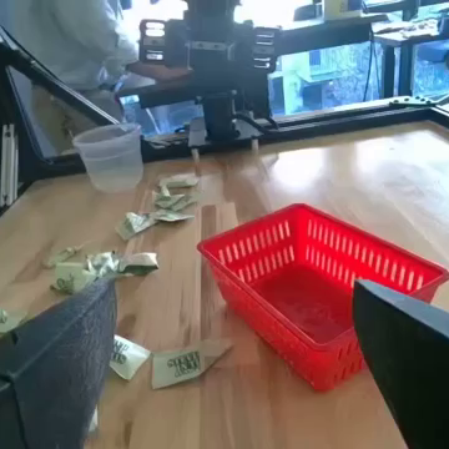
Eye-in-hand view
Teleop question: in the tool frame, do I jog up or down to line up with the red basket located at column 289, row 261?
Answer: Down
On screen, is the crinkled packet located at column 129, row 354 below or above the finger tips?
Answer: Below
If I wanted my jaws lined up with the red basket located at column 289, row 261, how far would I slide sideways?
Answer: 7.4 cm to the right
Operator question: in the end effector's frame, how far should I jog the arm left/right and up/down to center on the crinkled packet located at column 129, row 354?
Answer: 6.6 cm to the left, 14.7 cm down
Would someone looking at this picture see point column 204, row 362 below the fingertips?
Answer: Yes
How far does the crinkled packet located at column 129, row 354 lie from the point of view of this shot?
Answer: Approx. 31.1 cm
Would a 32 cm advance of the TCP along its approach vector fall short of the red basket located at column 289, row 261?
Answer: No
